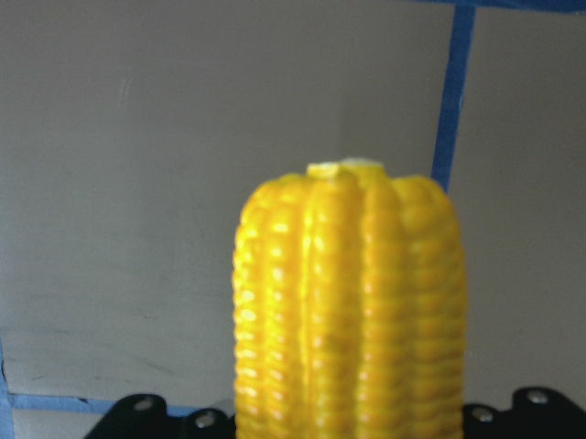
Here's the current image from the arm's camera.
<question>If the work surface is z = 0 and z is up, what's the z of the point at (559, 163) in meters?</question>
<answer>Roughly 0.00 metres</answer>
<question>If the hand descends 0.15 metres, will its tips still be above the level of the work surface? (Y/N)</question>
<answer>N</answer>
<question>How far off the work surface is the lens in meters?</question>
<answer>Roughly 0.21 metres</answer>
